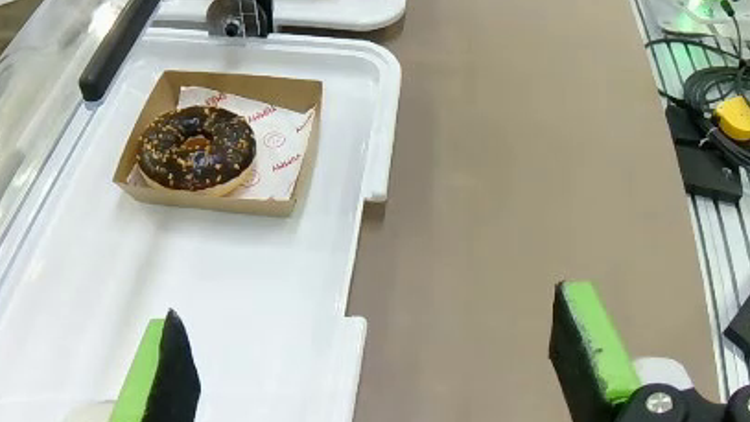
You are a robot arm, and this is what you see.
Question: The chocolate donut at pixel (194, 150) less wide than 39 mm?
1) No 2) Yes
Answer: 1

